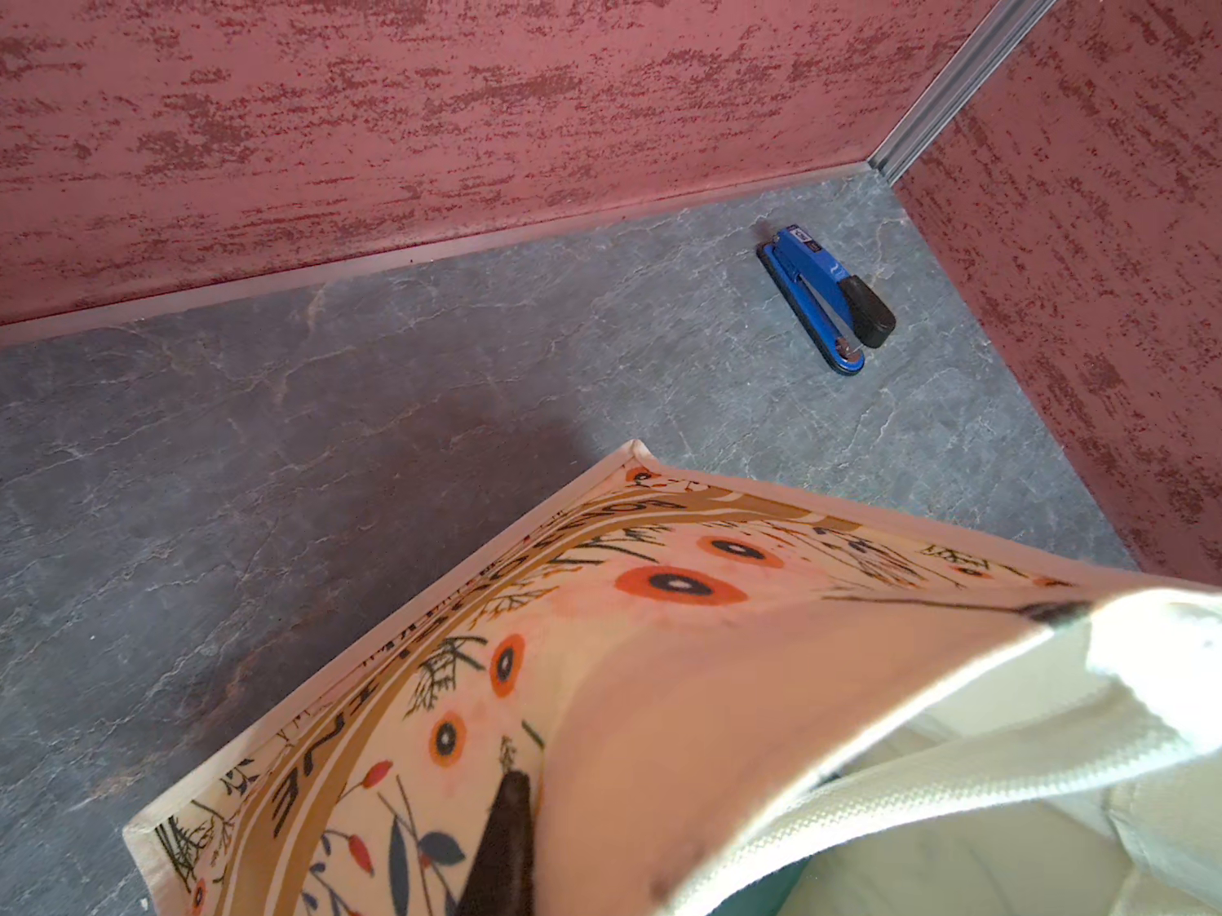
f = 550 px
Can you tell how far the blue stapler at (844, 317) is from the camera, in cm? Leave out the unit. 53.3
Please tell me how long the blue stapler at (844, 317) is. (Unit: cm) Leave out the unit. 14.2
